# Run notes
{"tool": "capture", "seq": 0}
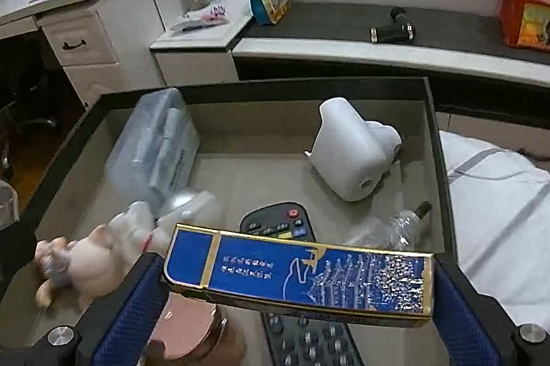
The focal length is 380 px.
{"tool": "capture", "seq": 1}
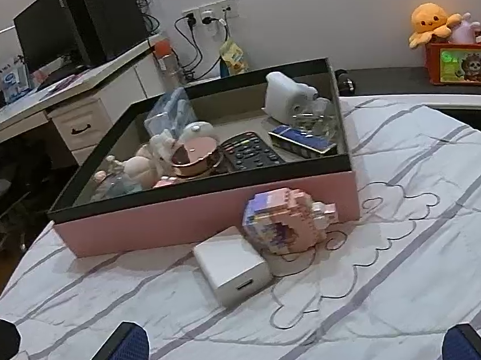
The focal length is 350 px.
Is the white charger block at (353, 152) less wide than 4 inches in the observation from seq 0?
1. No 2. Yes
2. Yes
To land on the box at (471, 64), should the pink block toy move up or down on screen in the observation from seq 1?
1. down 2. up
2. up
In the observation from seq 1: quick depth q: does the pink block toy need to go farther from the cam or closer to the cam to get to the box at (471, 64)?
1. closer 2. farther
2. farther
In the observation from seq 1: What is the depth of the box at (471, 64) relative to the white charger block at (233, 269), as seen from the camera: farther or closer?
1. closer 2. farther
2. farther
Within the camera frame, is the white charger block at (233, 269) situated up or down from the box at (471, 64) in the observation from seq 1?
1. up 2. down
2. down
